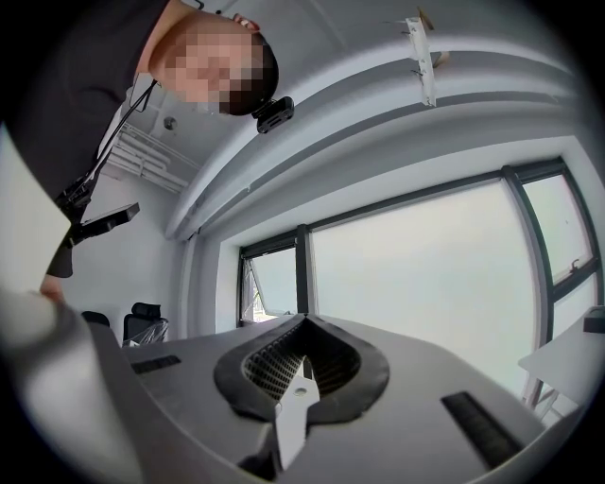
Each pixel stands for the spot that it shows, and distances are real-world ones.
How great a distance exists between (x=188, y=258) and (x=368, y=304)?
6.711 feet

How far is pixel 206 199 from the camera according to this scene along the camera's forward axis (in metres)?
1.084

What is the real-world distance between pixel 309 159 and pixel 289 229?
1.953 ft

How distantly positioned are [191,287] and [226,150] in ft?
5.869

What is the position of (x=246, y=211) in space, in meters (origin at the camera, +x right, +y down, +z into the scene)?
(-0.538, -0.279, 1.232)

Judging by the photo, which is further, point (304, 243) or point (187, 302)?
point (187, 302)

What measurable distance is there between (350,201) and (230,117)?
1750mm

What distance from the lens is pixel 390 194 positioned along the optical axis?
0.788 meters

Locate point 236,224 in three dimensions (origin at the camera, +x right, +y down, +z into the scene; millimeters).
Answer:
(-650, -165, 1274)

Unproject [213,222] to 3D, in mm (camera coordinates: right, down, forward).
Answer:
(-1029, -215, 1429)

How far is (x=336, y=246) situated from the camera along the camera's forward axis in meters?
1.048

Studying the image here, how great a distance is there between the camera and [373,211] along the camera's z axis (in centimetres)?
90.1

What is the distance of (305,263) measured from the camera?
3.462 feet

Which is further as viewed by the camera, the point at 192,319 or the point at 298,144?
the point at 192,319

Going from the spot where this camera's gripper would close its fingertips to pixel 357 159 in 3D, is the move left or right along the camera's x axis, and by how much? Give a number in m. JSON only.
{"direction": "right", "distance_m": 0.305}

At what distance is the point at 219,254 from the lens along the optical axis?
135.8cm

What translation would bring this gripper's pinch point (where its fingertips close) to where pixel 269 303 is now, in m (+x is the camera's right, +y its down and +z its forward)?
(-0.388, 0.640, 1.390)

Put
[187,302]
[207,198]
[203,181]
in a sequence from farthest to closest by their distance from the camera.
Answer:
1. [187,302]
2. [207,198]
3. [203,181]

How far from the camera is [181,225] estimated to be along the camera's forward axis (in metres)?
1.607

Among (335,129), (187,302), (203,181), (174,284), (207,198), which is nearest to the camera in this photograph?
(335,129)

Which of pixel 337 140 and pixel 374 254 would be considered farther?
pixel 374 254

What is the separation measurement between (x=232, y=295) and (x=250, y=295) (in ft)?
0.732

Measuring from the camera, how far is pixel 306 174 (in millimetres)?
911

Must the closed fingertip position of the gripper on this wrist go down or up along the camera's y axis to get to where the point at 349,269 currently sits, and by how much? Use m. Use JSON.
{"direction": "down", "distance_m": 0.141}

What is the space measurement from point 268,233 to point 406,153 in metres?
1.156

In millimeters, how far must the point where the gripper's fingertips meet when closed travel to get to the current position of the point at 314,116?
781

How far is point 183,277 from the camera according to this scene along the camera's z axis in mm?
1447
